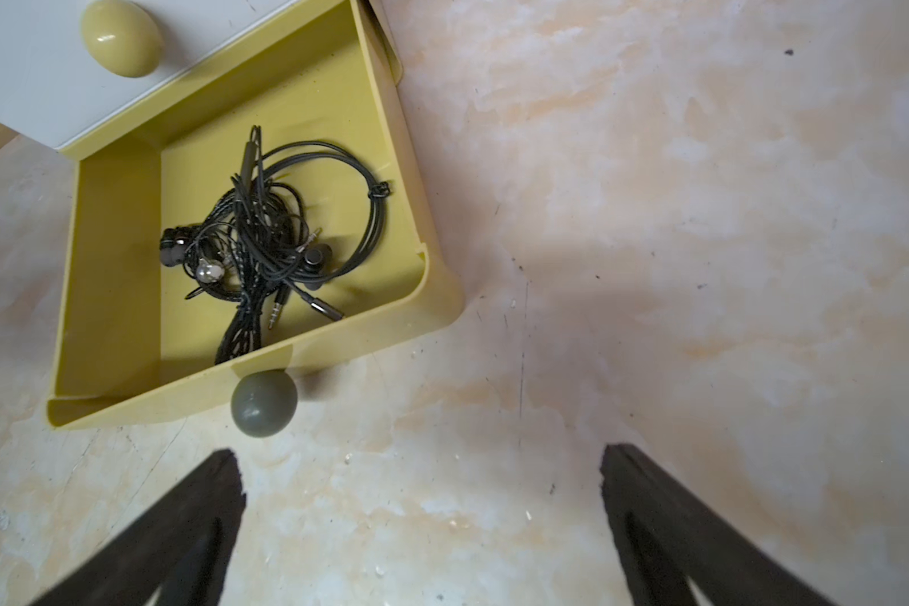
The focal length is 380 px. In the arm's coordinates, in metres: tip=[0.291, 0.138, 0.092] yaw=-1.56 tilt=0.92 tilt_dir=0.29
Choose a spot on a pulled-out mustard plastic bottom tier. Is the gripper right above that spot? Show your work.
Pulled-out mustard plastic bottom tier: at (138, 340)
Going straight down, the gripper lands at: (485, 461)
Error right in the image ≈ -0.203 m
Error up in the image ≈ 0.057 m
Image right, in the arm's axes = (cos(yaw), sin(yaw)) = (cos(-1.56), sin(-1.56)) = (0.011, -1.000)
Image up, in the arm's axes = (-sin(yaw), cos(yaw)) = (1.000, 0.011)
Move = error right × image right + error up × image up = -0.203 × (0.011, -1.000) + 0.057 × (1.000, 0.011) = (0.055, 0.204) m
New position = tip + move = (0.291, 0.138) + (0.055, 0.204) = (0.346, 0.342) m
Distance to move = √(0.055² + 0.204²) = 0.211 m
Lined up (within 0.02 m)? 0.211 ≥ 0.02, so no
